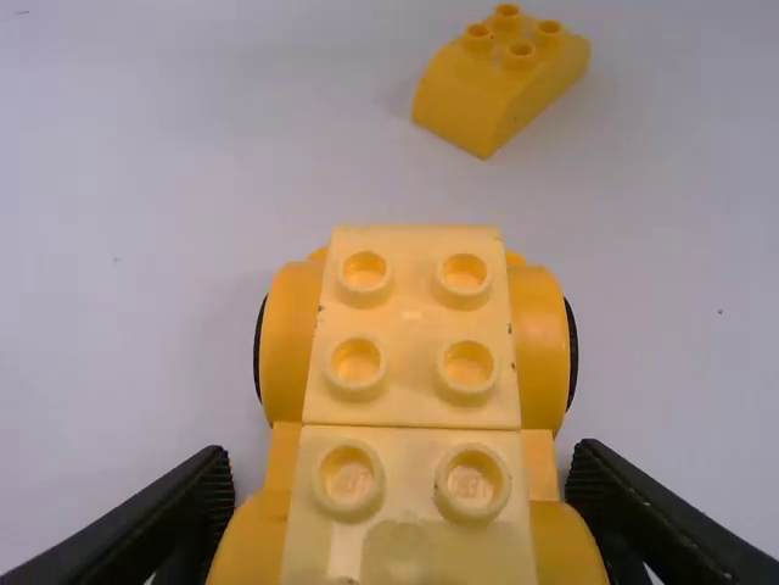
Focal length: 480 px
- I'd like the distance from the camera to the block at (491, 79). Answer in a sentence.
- Along the camera's viewing axis, the block at (491, 79) is 5.6 inches out.
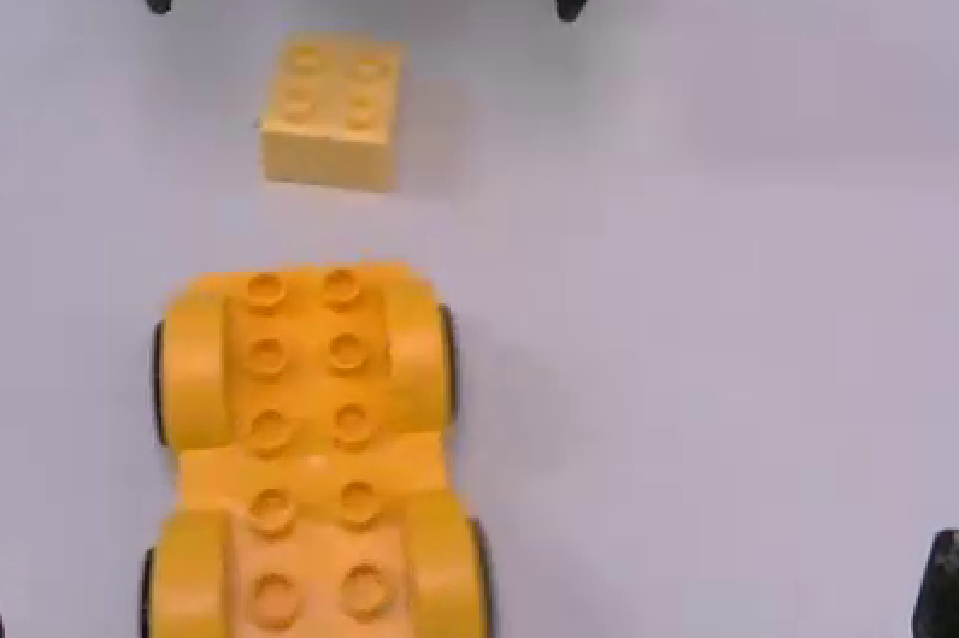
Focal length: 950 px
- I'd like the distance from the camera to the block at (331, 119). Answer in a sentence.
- Along the camera's viewing axis, the block at (331, 119) is 9.2 inches out.
